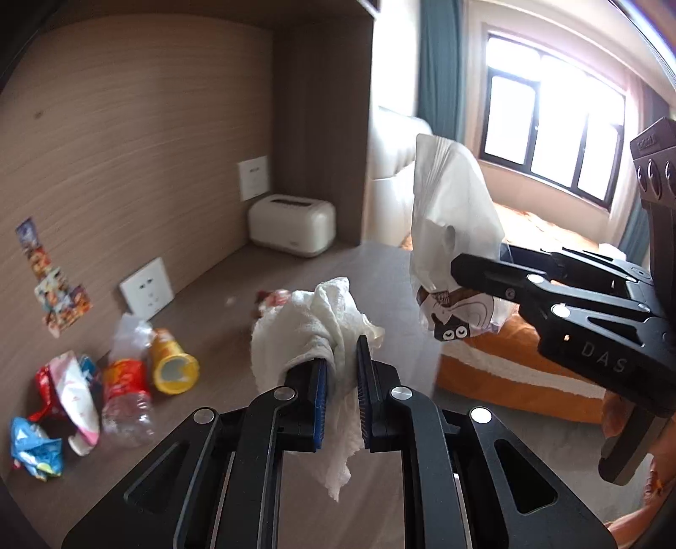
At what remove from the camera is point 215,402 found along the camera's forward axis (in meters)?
0.26

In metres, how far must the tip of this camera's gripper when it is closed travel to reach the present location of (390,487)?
0.18

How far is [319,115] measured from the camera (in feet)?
1.46

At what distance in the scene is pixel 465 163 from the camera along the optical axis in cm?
11.4

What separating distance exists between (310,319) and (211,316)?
31.3 centimetres

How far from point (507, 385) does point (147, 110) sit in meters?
1.27

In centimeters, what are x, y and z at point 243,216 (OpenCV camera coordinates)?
(-20.2, -14.6, 52.3)

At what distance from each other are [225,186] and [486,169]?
2.40 meters

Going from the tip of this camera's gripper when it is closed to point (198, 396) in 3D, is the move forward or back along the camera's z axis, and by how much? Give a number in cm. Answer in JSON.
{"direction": "forward", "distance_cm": 13.0}

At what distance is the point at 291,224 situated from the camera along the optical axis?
1.593 feet

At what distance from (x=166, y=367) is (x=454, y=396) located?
1184mm

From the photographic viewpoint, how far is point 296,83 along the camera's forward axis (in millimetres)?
418

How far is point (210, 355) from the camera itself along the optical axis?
1.029 ft

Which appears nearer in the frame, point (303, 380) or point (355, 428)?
point (303, 380)

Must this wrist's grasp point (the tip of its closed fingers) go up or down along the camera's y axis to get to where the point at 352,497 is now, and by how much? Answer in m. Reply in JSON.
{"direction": "down", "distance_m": 0.164}

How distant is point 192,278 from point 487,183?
251.1 cm

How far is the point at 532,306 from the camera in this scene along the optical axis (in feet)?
0.28

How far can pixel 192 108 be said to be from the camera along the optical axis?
0.30 m

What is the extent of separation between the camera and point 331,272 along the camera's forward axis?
0.48 meters

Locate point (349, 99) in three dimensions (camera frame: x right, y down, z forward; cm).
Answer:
(2.2, -34.9, 40.4)

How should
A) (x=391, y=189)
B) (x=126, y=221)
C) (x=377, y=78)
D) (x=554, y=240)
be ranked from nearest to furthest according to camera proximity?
(x=126, y=221) → (x=377, y=78) → (x=391, y=189) → (x=554, y=240)

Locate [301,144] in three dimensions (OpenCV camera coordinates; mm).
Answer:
(-77, -298, 497)

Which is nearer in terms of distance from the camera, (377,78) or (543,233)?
(377,78)

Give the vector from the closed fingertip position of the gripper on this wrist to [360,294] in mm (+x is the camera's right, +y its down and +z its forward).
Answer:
(39, -18, 306)

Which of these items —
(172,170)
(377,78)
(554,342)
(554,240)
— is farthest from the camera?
(554,240)

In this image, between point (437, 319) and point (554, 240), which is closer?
point (437, 319)

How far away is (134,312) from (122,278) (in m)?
0.06
